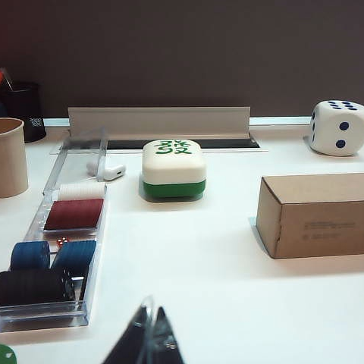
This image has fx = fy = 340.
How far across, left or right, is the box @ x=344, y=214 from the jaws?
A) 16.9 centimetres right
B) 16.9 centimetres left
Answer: A) 16.9 centimetres right
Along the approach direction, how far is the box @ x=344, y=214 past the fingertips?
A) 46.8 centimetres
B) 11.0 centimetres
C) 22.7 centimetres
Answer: C) 22.7 centimetres
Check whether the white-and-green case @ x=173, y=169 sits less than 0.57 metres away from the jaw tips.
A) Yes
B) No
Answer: A) Yes
